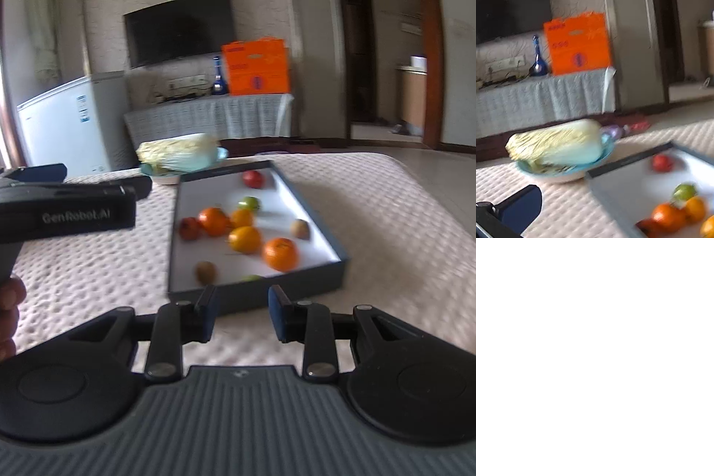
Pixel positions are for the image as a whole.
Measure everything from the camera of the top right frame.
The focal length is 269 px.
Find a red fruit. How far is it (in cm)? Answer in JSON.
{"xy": [662, 163], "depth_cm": 44.5}
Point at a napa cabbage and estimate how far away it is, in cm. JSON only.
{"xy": [558, 146], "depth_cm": 48.8}
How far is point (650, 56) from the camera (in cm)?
222.8
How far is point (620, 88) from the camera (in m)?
2.233
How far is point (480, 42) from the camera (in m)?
1.824
